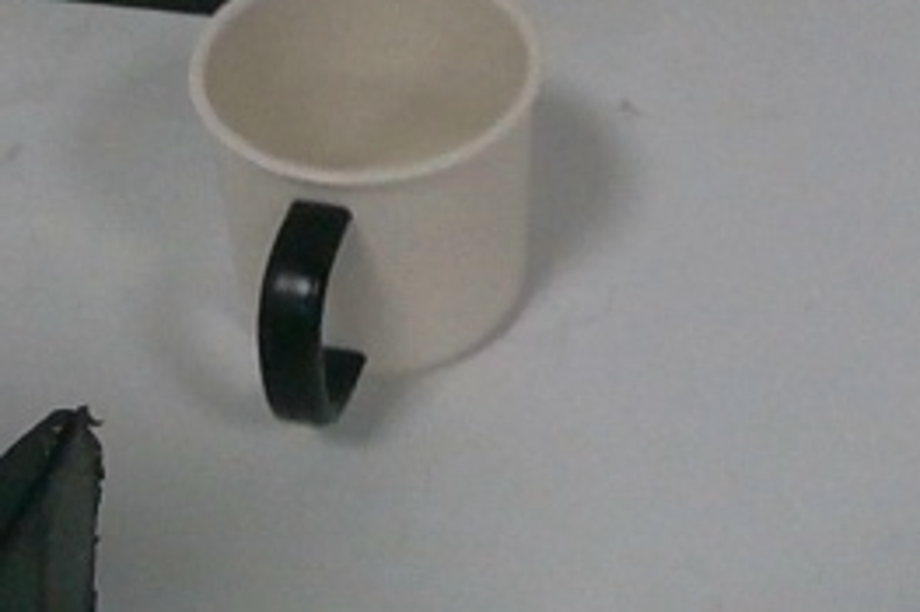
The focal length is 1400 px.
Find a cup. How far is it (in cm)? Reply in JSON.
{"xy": [362, 85], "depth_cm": 43.3}
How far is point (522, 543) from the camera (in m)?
0.356
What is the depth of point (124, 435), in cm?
38.0
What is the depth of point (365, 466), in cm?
37.4
